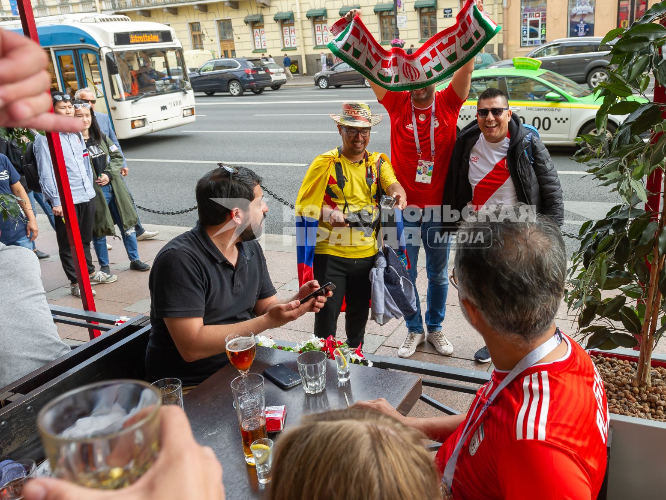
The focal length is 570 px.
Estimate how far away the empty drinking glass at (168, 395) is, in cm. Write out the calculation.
Edges: (152, 384), (181, 384)
Physical size: about 11.1 cm
Size in pixels = 181 - 152 = 29 px
Distance = focal length * physical size / size in pixels = 570 * 11.1 / 29 = 218.2 cm
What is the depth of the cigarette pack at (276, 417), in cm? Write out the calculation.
Edges: (275, 405), (275, 432)
Physical size: about 10.0 cm
Size in pixels = 432 - 405 = 27 px
Distance = focal length * physical size / size in pixels = 570 * 10.0 / 27 = 211.1 cm
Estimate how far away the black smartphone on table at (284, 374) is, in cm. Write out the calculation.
Edges: (268, 367), (296, 385)
Physical size: about 14.1 cm
Size in pixels = sqrt((296 - 268)^2 + (385 - 367)^2) = 33 px
Distance = focal length * physical size / size in pixels = 570 * 14.1 / 33 = 243.5 cm
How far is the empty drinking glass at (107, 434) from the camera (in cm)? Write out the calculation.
Edges: (36, 424), (160, 424)
Physical size: about 13.9 cm
Size in pixels = 160 - 36 = 124 px
Distance = focal length * physical size / size in pixels = 570 * 13.9 / 124 = 63.9 cm
